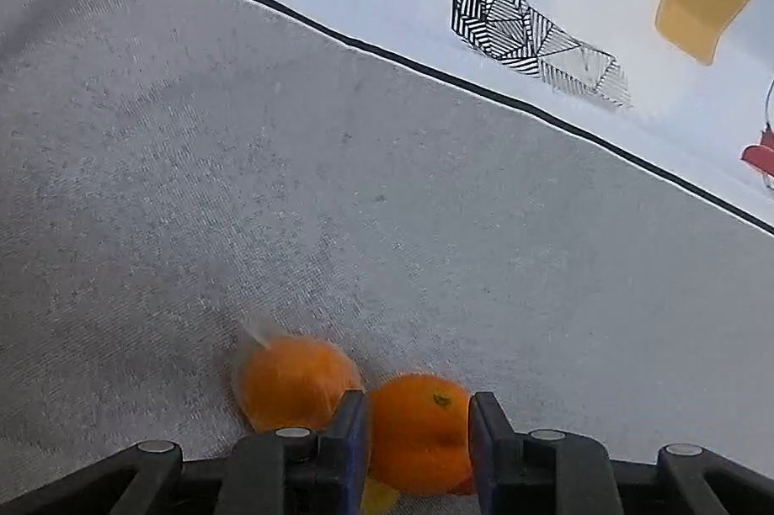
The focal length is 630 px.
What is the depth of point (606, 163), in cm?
33.1
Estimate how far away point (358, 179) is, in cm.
25.5
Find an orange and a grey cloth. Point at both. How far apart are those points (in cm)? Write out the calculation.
Orange: pixel (292, 381), depth ≈ 17.9 cm
Grey cloth: pixel (44, 176), depth ≈ 19.1 cm
Difference across the image ≈ 11.5 cm
Depth difference = 19.1 − 17.9 = 1.2 cm
Total distance = √(difference across the image² + depth difference²) = √(11.5² + 1.2²) = 11.6 cm
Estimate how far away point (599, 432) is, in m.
0.27
